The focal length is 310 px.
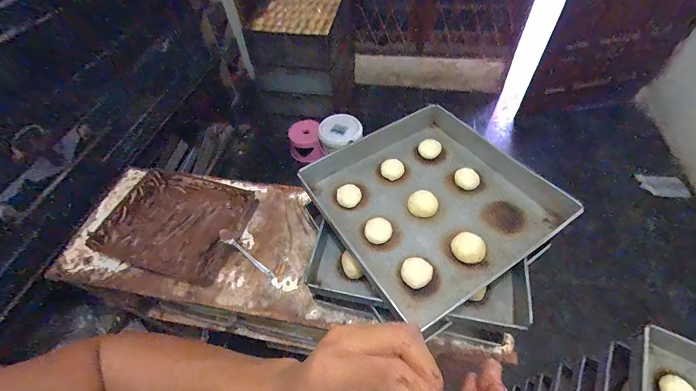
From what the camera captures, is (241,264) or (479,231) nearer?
(479,231)

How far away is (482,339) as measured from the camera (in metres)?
0.650

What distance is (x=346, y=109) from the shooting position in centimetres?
213.3

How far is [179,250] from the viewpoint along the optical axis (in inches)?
31.90

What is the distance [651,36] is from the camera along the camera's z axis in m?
1.721

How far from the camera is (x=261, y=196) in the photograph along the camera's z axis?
0.957 meters

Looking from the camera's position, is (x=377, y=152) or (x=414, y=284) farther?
(x=377, y=152)

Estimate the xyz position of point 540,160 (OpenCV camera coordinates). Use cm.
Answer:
(134.8, -24.5, 219.5)

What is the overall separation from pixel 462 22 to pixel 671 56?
1.142m

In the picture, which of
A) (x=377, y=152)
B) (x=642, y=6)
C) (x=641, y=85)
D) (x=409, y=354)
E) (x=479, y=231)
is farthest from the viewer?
(x=641, y=85)

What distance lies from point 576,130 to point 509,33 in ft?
2.564

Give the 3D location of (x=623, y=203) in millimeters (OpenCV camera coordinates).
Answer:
(1665, 50, 1899)

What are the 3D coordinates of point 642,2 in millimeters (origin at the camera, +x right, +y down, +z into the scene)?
(1534, -1005, 1633)

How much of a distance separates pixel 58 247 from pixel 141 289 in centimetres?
31.0

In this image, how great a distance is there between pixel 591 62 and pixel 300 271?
84.35 inches

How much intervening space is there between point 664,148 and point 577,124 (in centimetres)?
44.8

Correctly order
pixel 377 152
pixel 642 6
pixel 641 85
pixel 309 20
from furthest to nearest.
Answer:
pixel 641 85 → pixel 642 6 → pixel 309 20 → pixel 377 152

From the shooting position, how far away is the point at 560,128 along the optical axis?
82.94 inches

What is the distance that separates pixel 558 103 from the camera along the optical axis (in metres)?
2.048

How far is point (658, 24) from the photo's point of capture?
1672 millimetres

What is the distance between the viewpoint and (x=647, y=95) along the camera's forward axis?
185.8cm

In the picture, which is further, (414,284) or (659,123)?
(659,123)

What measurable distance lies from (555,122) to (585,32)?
0.545m
